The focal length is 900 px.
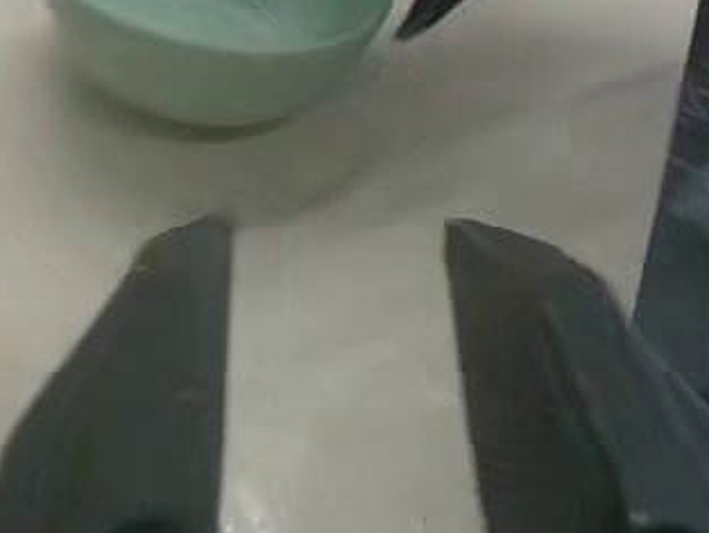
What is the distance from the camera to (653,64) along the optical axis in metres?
0.447

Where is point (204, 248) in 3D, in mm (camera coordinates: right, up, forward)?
(-14, 2, 82)

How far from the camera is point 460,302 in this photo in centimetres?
8.9

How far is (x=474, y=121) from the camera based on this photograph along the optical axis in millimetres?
393

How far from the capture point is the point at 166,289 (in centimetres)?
7.5

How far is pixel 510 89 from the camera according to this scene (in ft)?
1.354

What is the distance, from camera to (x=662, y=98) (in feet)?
1.412

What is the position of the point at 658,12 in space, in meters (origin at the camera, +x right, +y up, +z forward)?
(0.160, 0.135, 0.476)

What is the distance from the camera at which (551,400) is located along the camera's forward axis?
0.071 meters

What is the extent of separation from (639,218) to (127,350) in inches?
13.15

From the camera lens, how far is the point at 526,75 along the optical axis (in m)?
0.423

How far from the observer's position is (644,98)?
0.428 meters

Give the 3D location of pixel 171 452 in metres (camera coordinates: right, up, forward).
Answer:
(-0.013, -0.013, 0.063)
